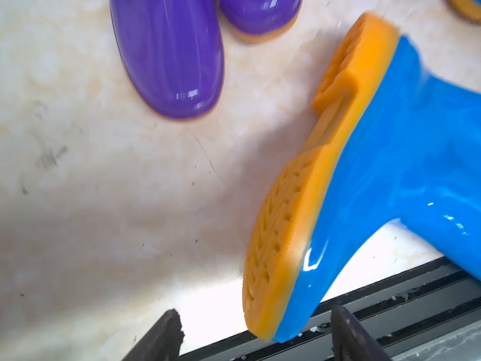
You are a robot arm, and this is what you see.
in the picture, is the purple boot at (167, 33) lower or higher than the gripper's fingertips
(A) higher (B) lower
(A) higher
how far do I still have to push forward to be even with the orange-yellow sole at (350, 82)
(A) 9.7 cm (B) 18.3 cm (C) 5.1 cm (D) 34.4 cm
(A) 9.7 cm
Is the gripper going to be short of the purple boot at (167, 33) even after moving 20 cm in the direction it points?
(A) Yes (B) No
(B) No
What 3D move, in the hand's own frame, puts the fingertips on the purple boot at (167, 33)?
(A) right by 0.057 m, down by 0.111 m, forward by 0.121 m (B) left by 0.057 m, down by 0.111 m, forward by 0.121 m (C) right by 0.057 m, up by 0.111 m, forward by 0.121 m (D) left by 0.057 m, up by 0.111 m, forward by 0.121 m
(D) left by 0.057 m, up by 0.111 m, forward by 0.121 m
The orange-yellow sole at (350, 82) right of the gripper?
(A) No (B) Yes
(B) Yes
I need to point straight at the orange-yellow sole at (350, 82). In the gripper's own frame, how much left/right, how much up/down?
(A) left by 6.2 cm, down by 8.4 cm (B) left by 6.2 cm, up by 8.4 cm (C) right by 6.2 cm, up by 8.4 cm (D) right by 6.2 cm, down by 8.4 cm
(C) right by 6.2 cm, up by 8.4 cm
